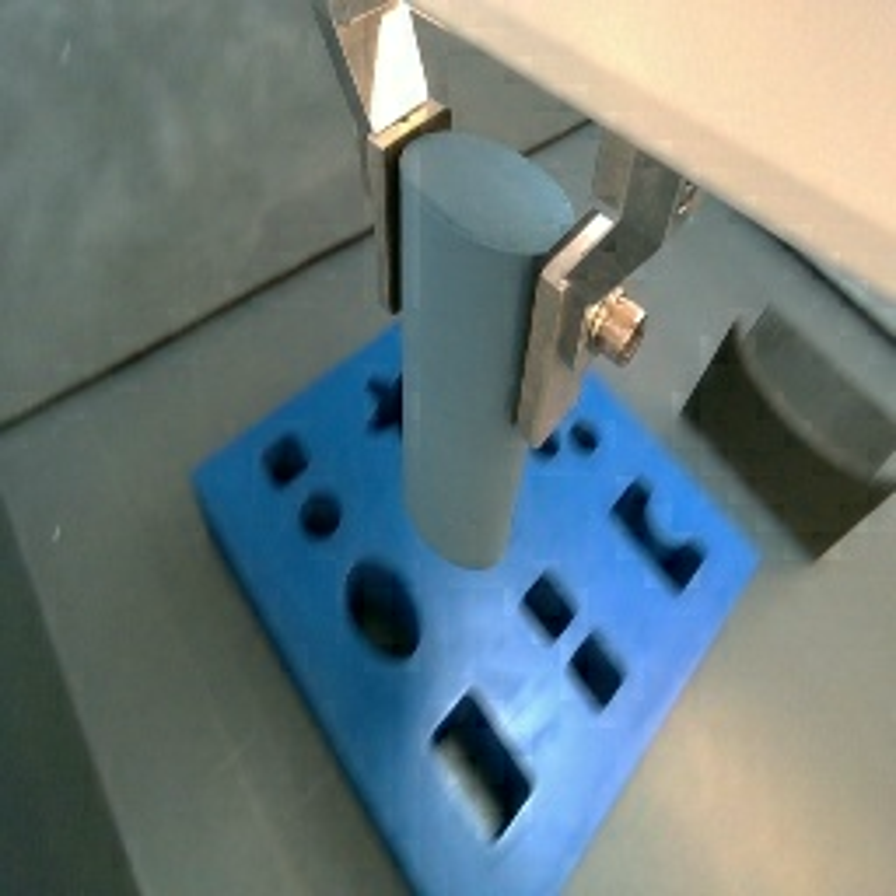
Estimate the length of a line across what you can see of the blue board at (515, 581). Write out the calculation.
Real span: about 23.0 cm
Opposite edges: (321, 717), (677, 469)
Span in pixels = sqrt((677 - 321)^2 + (717 - 469)^2) = 434 px
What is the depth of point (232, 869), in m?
0.255
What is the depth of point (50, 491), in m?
0.325
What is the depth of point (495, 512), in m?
0.162
